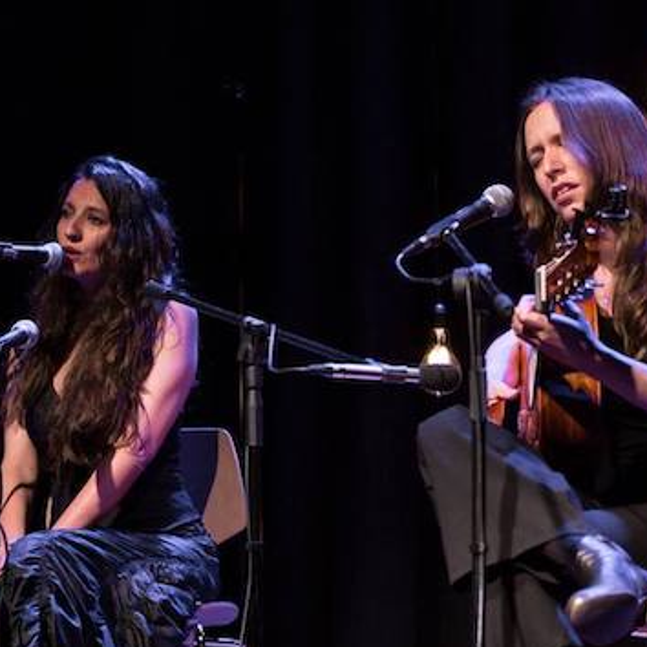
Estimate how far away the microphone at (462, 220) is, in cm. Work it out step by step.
Edge pixels: (404, 256), (509, 186)
True size across the view ≈ 23.0 cm
Size in pixels = sqrt((509 - 404)^2 + (256 - 186)^2) = 126 px
Focal length ≈ 3010 px
Distance from the camera = focal length * true size / size in pixels = 3010 * 23.0 / 126 = 549.4 cm
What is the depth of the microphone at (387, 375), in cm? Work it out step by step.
Edge pixels: (292, 370), (461, 372)
True size across the view ≈ 34.0 cm
Size in pixels = sqrt((461 - 292)^2 + (372 - 370)^2) = 169 px
Distance from the camera = focal length * true size / size in pixels = 3010 * 34.0 / 169 = 605.6 cm
